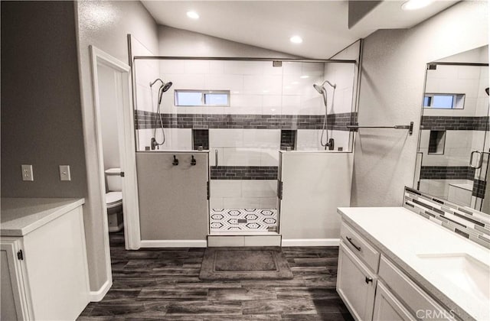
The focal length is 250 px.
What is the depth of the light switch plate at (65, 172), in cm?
187.2
